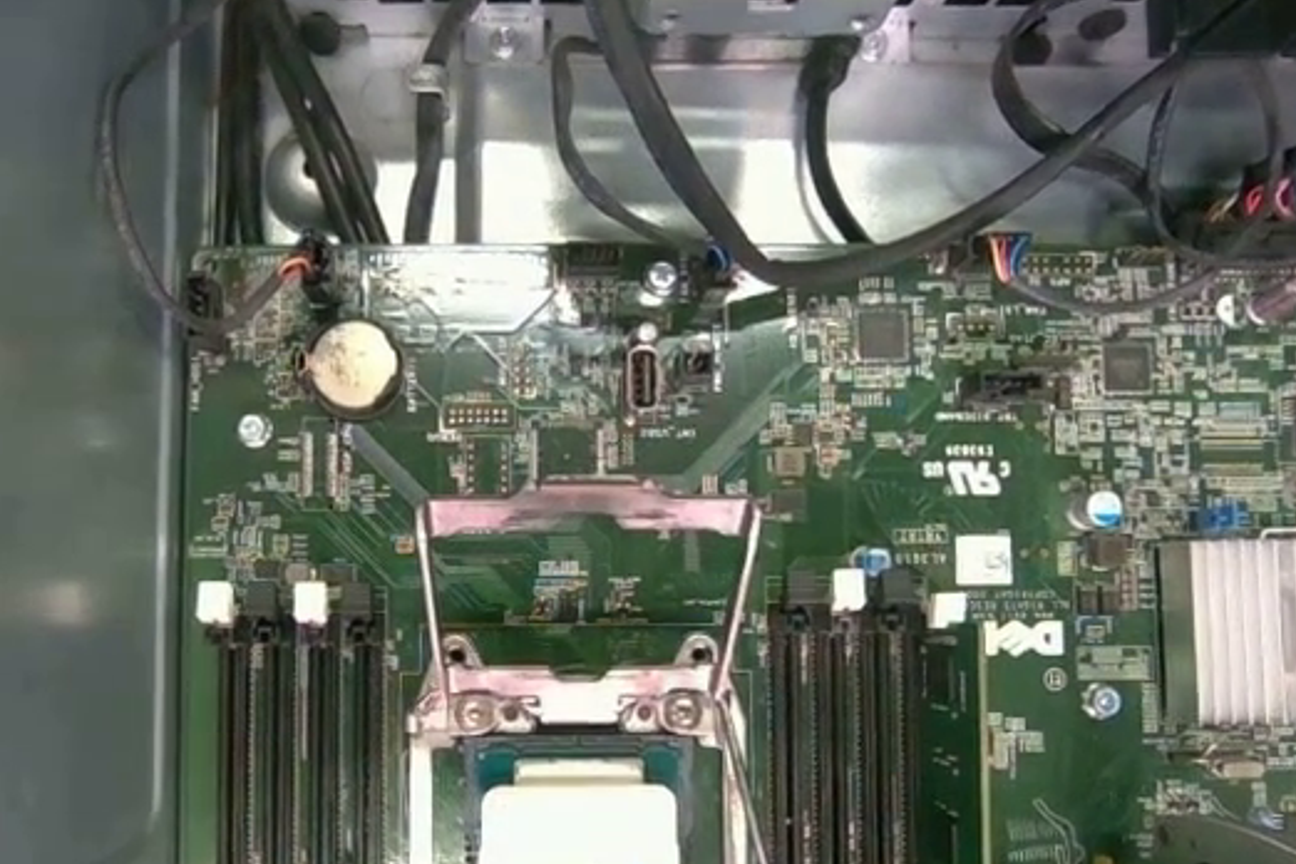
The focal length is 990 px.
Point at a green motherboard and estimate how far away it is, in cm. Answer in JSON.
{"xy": [937, 445], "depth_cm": 23.1}
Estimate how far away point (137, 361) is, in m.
0.210
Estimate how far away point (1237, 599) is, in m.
0.217
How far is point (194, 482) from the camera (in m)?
0.229
